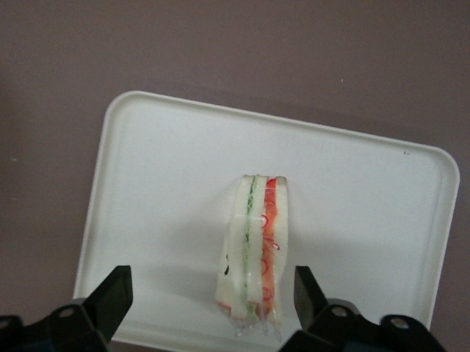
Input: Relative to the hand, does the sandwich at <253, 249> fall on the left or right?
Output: Right.
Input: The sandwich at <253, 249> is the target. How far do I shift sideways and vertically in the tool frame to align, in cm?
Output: Right 2.7cm, then down 2.2cm.
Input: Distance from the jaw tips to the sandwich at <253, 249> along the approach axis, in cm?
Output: ~8.2cm.
